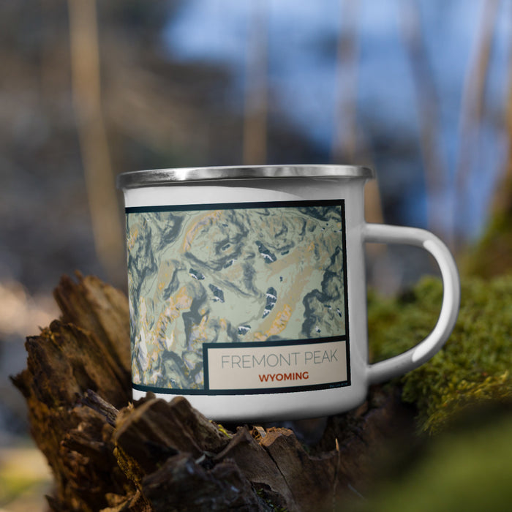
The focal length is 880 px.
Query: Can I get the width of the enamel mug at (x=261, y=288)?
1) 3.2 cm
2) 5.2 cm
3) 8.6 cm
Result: 3)
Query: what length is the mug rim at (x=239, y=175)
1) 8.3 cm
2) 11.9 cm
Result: 1)
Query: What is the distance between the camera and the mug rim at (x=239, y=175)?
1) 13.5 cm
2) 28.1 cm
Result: 2)
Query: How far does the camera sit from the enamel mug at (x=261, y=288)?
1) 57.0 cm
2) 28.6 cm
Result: 2)
